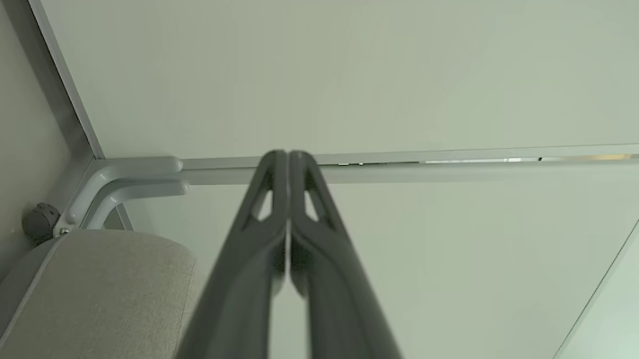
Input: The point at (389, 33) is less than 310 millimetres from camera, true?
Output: No.
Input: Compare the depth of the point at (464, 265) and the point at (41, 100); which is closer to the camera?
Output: point at (41, 100)
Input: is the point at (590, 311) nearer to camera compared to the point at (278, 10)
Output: No.
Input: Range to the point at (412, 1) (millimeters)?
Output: 673
